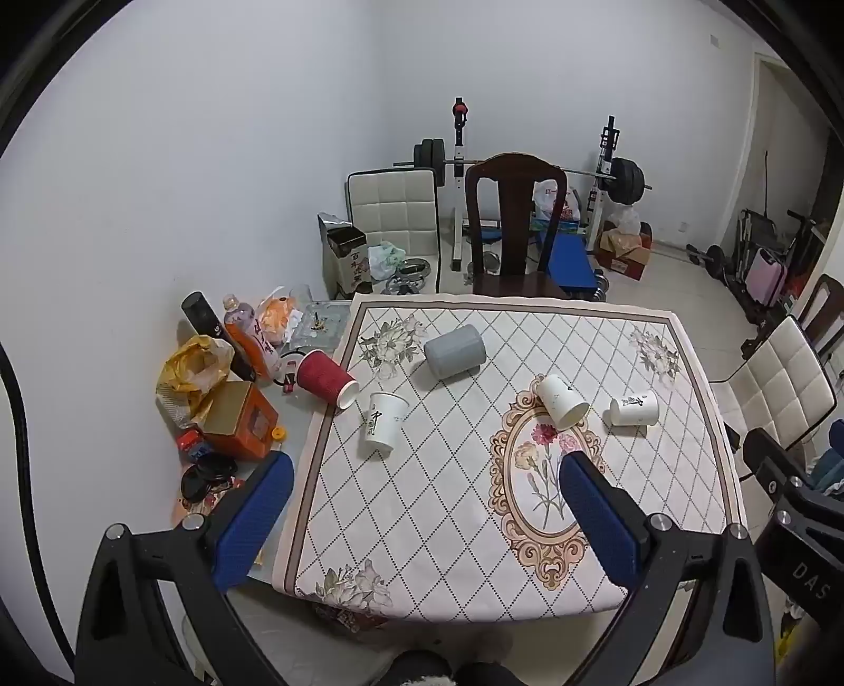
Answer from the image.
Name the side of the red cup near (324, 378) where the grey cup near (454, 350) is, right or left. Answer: right
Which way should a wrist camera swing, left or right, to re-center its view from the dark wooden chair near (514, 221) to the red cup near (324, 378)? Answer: left
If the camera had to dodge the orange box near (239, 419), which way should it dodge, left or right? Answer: right
